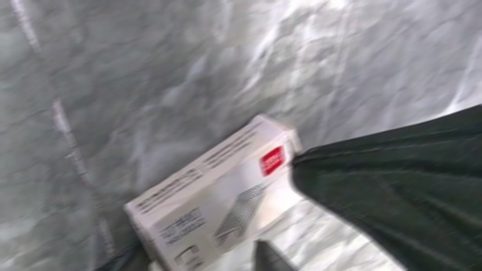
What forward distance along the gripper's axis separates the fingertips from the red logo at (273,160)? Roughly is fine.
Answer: 0.02m.
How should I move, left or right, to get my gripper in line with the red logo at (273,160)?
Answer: Right.
